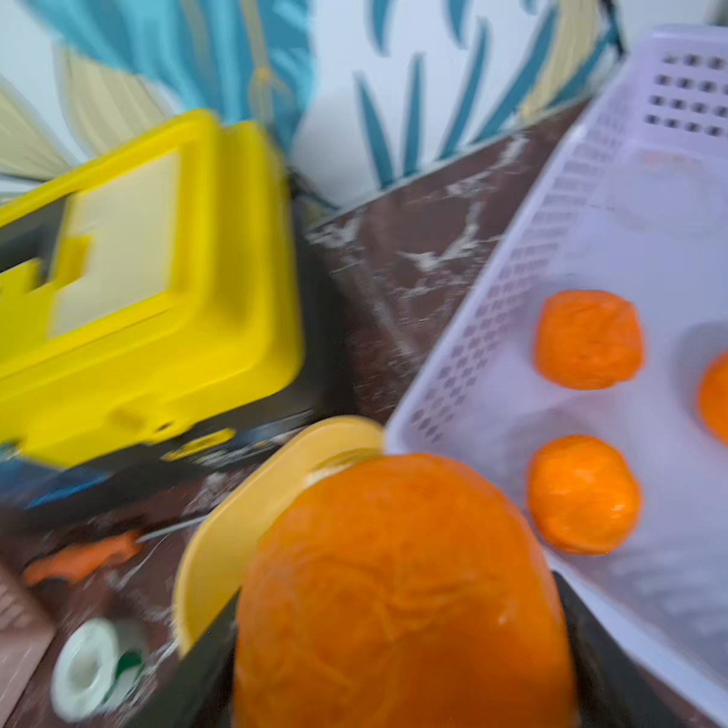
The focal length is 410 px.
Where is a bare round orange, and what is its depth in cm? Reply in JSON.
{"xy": [587, 355], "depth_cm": 24.2}
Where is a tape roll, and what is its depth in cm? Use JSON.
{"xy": [102, 658], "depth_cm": 28.8}
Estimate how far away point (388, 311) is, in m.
0.36
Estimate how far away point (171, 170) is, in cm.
22.3
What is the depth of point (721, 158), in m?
0.32
